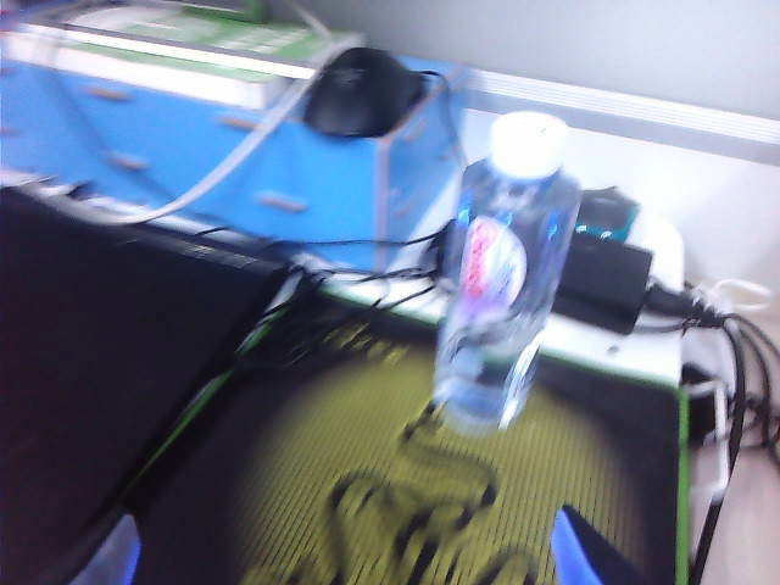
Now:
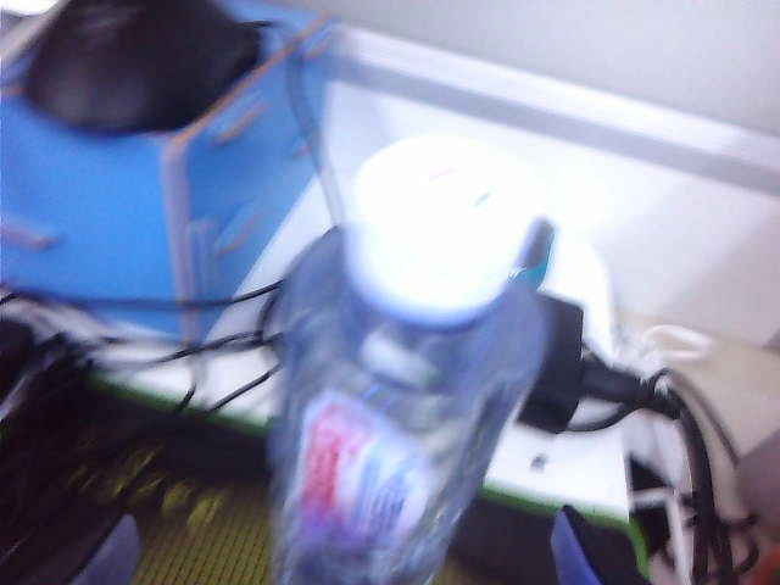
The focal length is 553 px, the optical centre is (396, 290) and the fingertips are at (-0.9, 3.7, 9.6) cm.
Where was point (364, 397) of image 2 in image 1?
[495, 217]
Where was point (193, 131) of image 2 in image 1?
[392, 134]
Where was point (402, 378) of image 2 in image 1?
[512, 207]
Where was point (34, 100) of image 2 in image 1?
[308, 123]
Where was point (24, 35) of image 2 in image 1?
[301, 88]
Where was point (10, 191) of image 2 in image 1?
[286, 179]
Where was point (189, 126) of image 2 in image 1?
[389, 132]
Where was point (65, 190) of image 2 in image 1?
[316, 175]
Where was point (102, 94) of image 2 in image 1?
[344, 116]
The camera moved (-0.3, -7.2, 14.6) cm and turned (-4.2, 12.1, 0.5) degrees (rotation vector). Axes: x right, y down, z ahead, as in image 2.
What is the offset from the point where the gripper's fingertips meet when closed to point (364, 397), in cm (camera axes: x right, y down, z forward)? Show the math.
In image 1: (495, 217)
Lens distortion: small
With the camera's turn undone = (495, 217) rotated by (4.2, -12.1, -0.5) degrees = (377, 176)
Parallax in y = 176 − 397 = -221 px
Pixels from centre = 176 − 290 = -114 px
Depth = (focal length × move down − pixels from centre × move ahead) ÷ parallax = (553 × (-7.2) − (-114) × 14.6) ÷ (-221) = (-3981.6 − (-1664.4)) ÷ (-221) = -2317.2 ÷ (-221) = 10.5 cm
Right of the camera = (x − centre x) × depth ÷ focal length = (364 − 396) × 10.5 ÷ 553 = -0.6 cm
Down from the camera = (y − centre y) × depth ÷ focal length = (397 − 290) × 10.5 ÷ 553 = 2.0 cm
From the fingertips = (right, down, depth) − fingertips = (-0.6, 2.0, 10.5) − (-0.9, 3.7, 9.6) = (0.3, -1.7, 0.9) cm
Between the fingers? no
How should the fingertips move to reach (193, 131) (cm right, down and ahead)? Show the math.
In image 1: (392, 134)
Lens distortion: small
With the camera's turn undone = (392, 134) rotated by (4.2, -12.1, -0.5) degrees = (270, 85)
Parallax in x = 270 − 193 = 77 px
Pixels from centre = 270 − 396 = -126 px
Depth = (focal length × move right − pixels from centre × move ahead) ÷ parallax = (553 × (-0.3) − (-126) × 14.6) ÷ 77 = (-165.9 − (-1839.6)) ÷ 77 = 1673.7 ÷ 77 = 21.7 cm
Right of the camera = (x − centre x) × depth ÷ focal length = (193 − 396) × 21.7 ÷ 553 = -8.0 cm
Down from the camera = (y − centre y) × depth ÷ focal length = (131 − 290) × 21.7 ÷ 553 = -6.2 cm
From the fingertips = (right, down, depth) − fingertips = (-8.0, -6.2, 21.7) − (-0.9, 3.7, 9.6) = (-7.1, -9.9, 12.1) cm
Between the fingers? no
